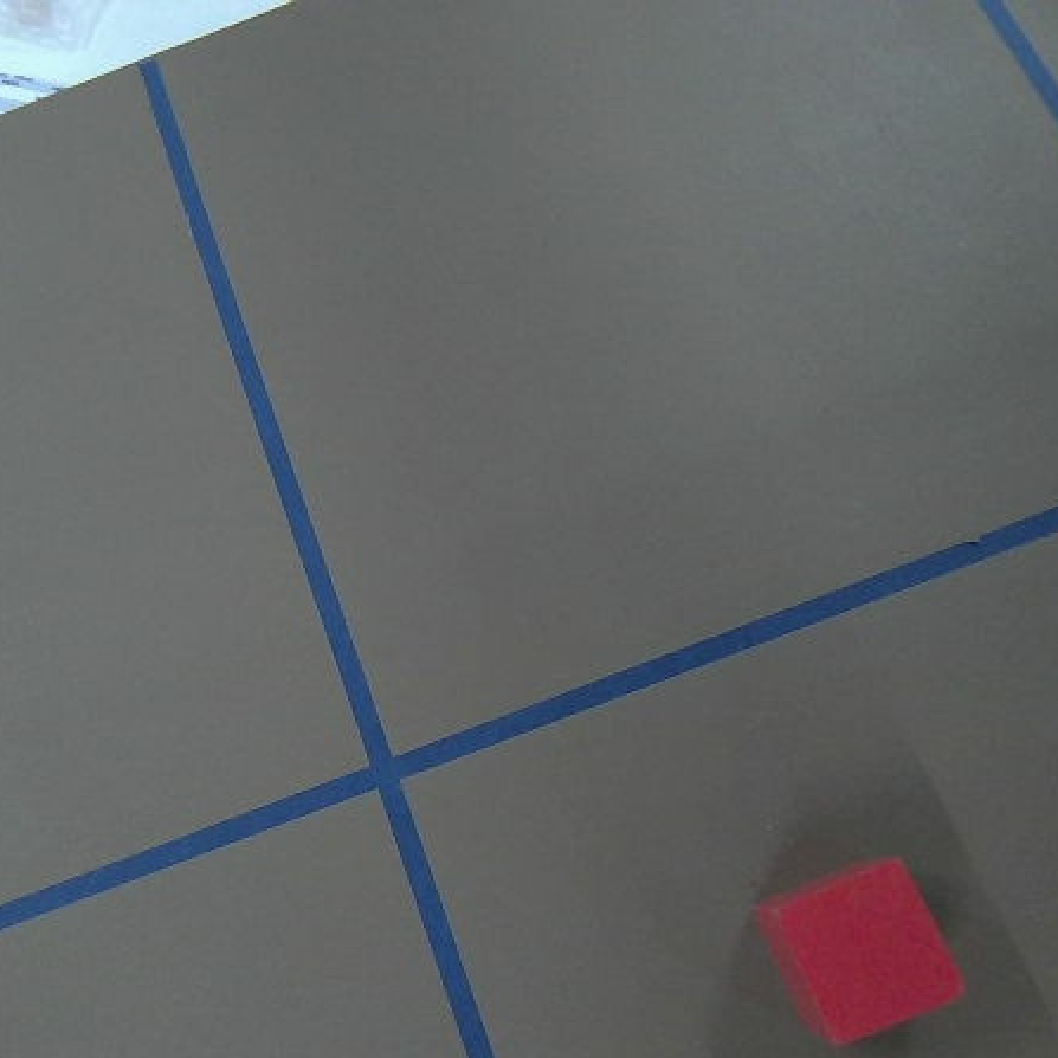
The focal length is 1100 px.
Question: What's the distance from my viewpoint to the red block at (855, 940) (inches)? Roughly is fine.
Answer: 15 in from the camera.

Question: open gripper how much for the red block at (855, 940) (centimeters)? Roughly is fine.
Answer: 5 cm

